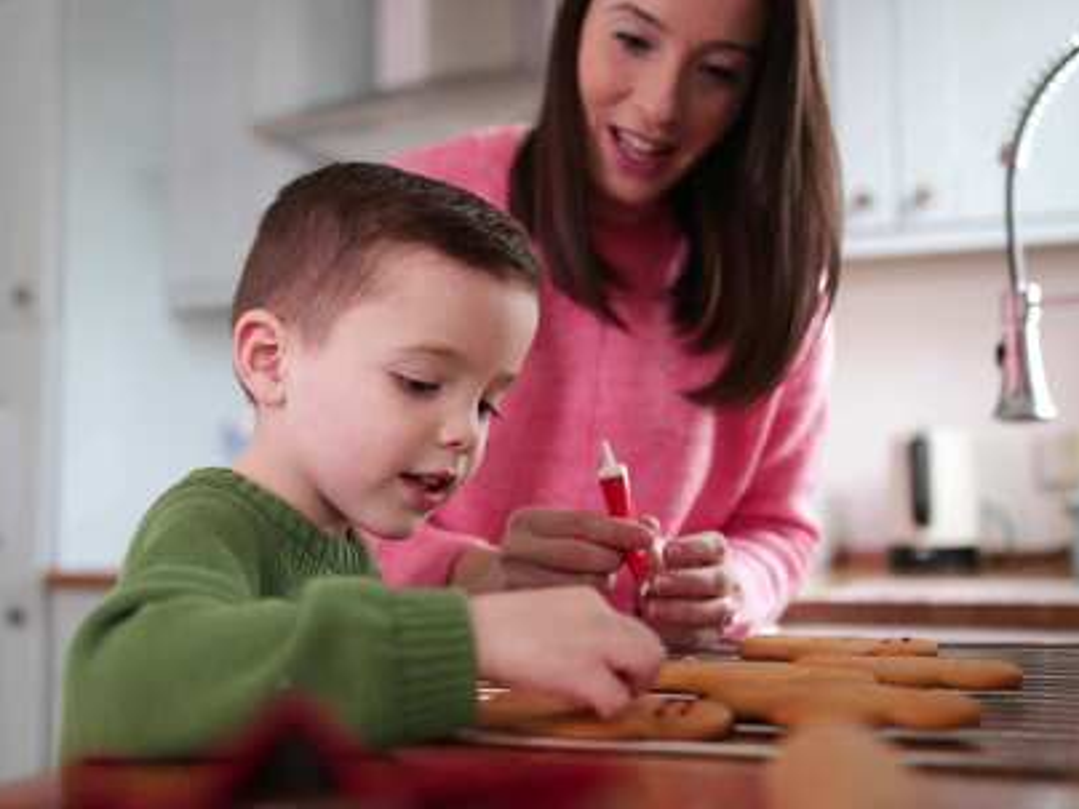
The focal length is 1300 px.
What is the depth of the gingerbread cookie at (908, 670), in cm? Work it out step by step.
Opposite edges: (794, 663), (1023, 676)
Physical size ~ 12.2 cm
Size in pixels = sqrt((1023 - 794)**2 + (676 - 663)**2) = 229 px
Distance from the camera = focal length * physical size / size in pixels = 1300 * 12.2 / 229 = 69.3 cm
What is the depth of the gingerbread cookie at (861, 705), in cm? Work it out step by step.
Opposite edges: (709, 698), (978, 701)
Physical size ~ 12.0 cm
Size in pixels = sqrt((978 - 709)**2 + (701 - 698)**2) = 269 px
Distance from the camera = focal length * physical size / size in pixels = 1300 * 12.0 / 269 = 58.0 cm
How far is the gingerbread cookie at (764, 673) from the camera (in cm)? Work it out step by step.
Opposite edges: (658, 674), (875, 681)
Physical size ~ 11.3 cm
Size in pixels = sqrt((875 - 658)**2 + (681 - 674)**2) = 217 px
Distance from the camera = focal length * physical size / size in pixels = 1300 * 11.3 / 217 = 67.7 cm
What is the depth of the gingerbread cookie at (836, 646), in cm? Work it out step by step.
Opposite edges: (735, 648), (938, 648)
Physical size ~ 12.6 cm
Size in pixels = 938 - 735 = 203 px
Distance from the camera = focal length * physical size / size in pixels = 1300 * 12.6 / 203 = 80.7 cm
